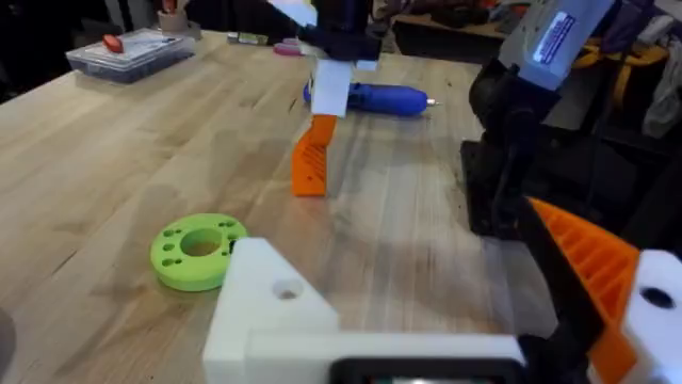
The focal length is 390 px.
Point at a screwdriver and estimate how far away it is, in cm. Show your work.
Pixel: (399, 100)
Edge pixels: (391, 113), (395, 86)
Size in the image = sqrt((395 - 391)**2 + (113 - 86)**2) = 27 px
True size ~ 4.5 cm
Depth = focal length * true size / size in the image = 390 * 4.5 / 27 = 65.0 cm
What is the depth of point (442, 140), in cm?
59.9
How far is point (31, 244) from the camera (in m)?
0.375
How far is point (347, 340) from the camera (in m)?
0.120
